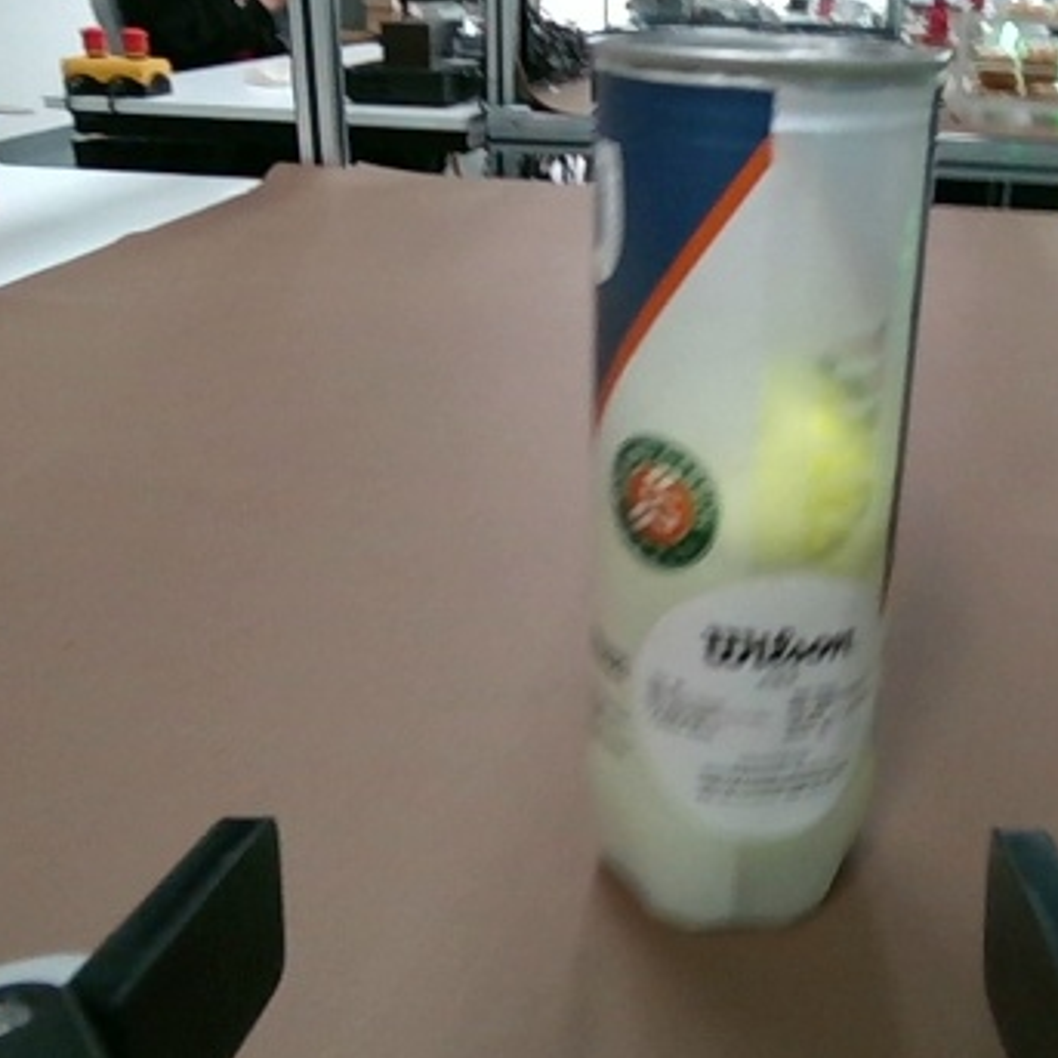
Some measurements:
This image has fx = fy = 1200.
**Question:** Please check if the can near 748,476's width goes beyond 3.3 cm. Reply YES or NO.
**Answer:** YES.

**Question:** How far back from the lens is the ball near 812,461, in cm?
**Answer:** 24.3 cm.

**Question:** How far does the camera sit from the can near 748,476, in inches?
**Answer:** 9.5 in.

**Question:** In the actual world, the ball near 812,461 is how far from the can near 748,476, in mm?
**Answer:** 14 mm.

